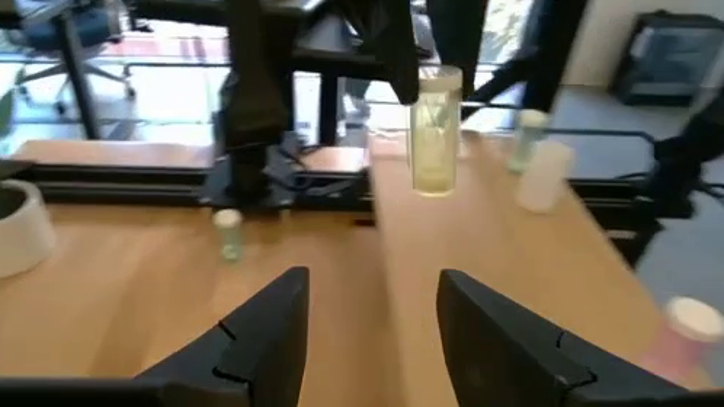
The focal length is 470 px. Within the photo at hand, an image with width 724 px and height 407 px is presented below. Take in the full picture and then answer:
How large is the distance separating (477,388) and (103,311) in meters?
0.511

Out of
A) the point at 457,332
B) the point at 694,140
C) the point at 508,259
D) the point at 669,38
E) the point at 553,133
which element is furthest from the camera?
the point at 669,38

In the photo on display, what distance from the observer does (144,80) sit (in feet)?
9.807

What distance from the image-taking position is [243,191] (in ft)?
2.079

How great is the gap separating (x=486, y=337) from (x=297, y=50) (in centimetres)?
100.9

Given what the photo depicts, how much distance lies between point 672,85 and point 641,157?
3.306ft

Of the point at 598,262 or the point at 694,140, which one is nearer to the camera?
the point at 598,262

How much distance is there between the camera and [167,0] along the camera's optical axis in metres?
1.002

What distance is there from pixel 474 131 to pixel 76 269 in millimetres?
505

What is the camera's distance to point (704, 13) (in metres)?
3.244

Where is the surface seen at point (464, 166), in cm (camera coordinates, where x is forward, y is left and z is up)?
(50.6, -10.7, 3.9)

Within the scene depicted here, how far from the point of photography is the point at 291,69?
1030 mm

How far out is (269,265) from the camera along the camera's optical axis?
56.7cm

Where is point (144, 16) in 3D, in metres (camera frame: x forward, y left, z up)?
(1.037, 0.493, 0.423)

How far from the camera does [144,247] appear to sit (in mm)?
575

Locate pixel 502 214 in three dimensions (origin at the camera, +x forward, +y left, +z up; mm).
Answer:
(441, -128, -10)

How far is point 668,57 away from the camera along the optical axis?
3223 millimetres

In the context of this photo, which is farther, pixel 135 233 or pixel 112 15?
pixel 112 15

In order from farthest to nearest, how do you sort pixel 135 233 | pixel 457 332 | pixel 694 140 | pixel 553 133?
pixel 553 133
pixel 694 140
pixel 135 233
pixel 457 332

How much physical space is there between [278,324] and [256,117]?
0.519m

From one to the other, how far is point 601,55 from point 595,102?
34.1cm

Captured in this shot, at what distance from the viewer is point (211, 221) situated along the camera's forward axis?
627 millimetres

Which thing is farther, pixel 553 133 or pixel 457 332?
pixel 553 133
